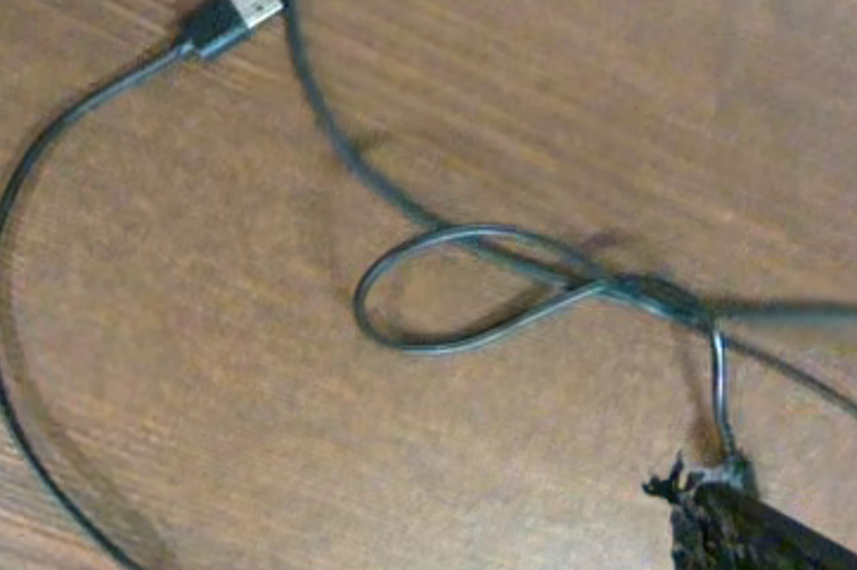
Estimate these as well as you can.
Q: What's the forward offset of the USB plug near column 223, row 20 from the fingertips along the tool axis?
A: About 6.4 inches, forward only.
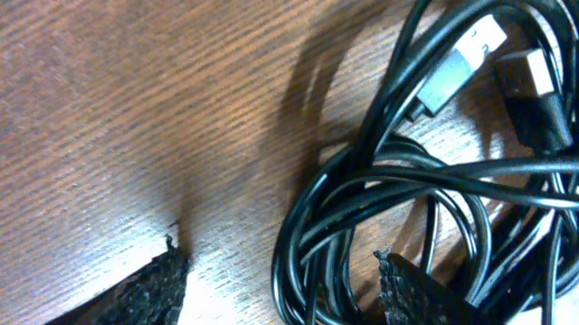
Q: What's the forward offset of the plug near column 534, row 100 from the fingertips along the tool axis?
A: About 0.4 inches, forward only.
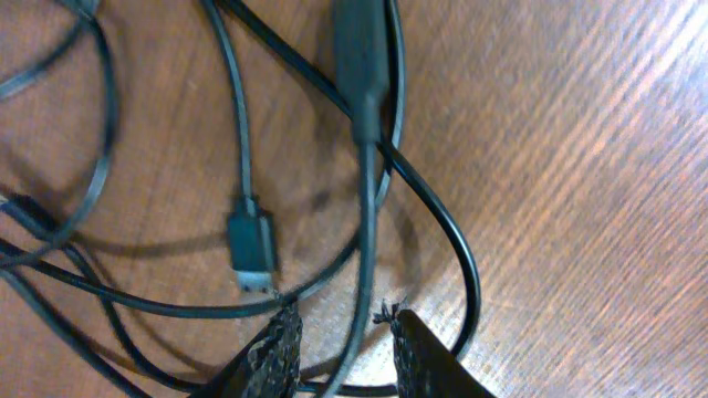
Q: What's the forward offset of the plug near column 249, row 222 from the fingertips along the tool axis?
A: About 0.7 inches, forward only.
